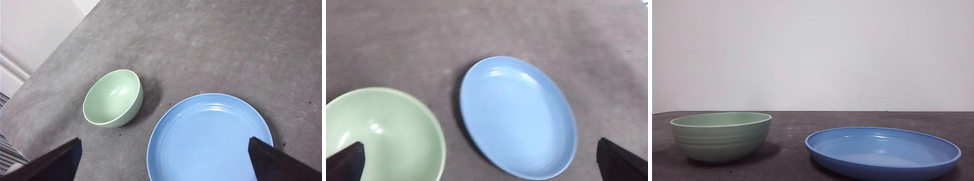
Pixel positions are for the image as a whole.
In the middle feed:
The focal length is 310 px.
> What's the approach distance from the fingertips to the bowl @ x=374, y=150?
approximately 20.5 cm
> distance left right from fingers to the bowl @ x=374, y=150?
left: 12.5 cm
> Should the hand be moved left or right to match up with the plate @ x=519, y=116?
right
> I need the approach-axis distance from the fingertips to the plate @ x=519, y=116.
approximately 33.0 cm
